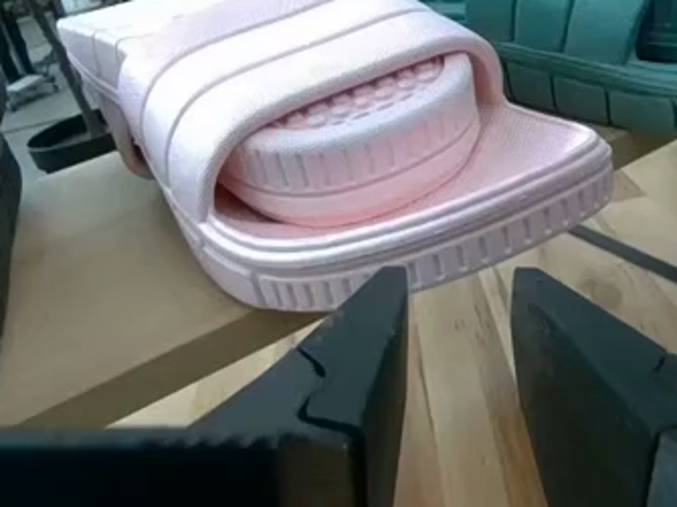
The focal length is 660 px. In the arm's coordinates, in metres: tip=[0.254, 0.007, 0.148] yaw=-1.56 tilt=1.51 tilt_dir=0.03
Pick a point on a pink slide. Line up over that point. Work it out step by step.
Pink slide: pixel (346, 140)
Spot straight below the gripper: below the image
Gap right in the image: about -0.021 m
Gap up in the image: about 0.043 m
Image right, in the arm's axes = (cos(yaw), sin(yaw)) = (cos(-1.56), sin(-1.56)) = (0.011, -1.000)
Image up, in the arm's axes = (-sin(yaw), cos(yaw)) = (1.000, 0.011)
Move = gap right * image right + gap up * image up = -0.021 * (0.011, -1.000) + 0.043 * (1.000, 0.011) = (0.043, 0.021) m
Goal = tip + move = (0.254, 0.007) + (0.043, 0.021) = (0.297, 0.028) m
Distance to move = sqrt(0.043^2 + 0.021^2) = 0.048 m
Lined up already (within 0.02 m)? 0.048 >= 0.02, so no
